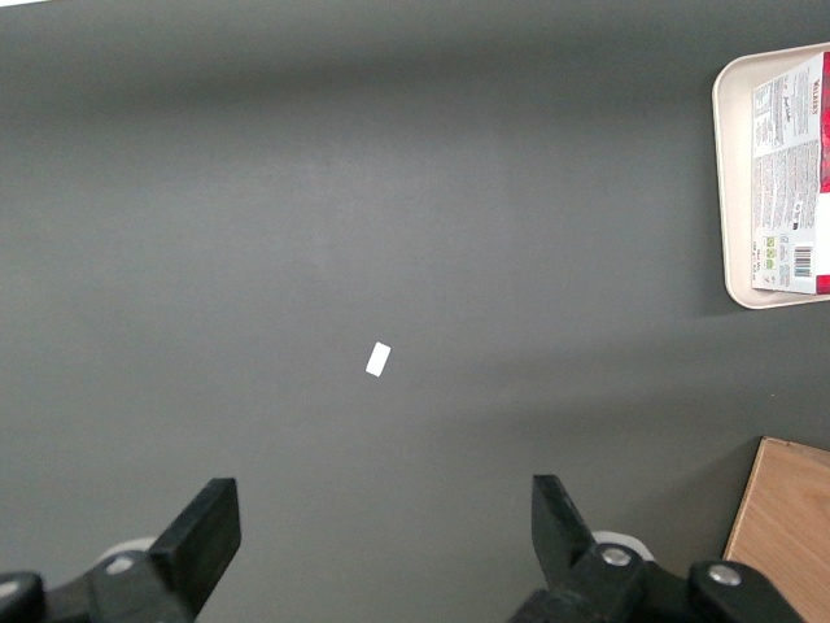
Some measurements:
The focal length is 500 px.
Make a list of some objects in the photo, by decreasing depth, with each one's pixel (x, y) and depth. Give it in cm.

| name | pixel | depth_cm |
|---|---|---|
| white rectangular sticker | [380, 354] | 57.9 |
| beige plastic tray | [733, 88] | 52.3 |
| white red box | [790, 190] | 47.1 |

